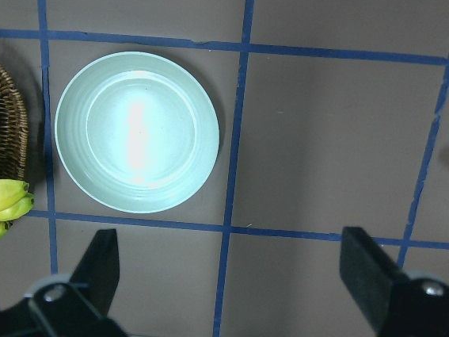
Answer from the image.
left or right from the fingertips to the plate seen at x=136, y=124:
Left.
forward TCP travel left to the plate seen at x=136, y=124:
30.0 centimetres.
